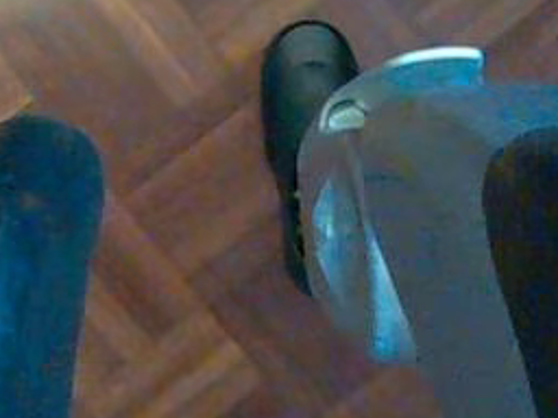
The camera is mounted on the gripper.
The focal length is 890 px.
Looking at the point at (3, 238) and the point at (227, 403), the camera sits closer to the point at (3, 238).
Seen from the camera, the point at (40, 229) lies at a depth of 7.2cm.
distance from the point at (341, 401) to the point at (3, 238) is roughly 64.1cm
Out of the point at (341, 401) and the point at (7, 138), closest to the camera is the point at (7, 138).
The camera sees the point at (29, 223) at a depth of 7.2cm.
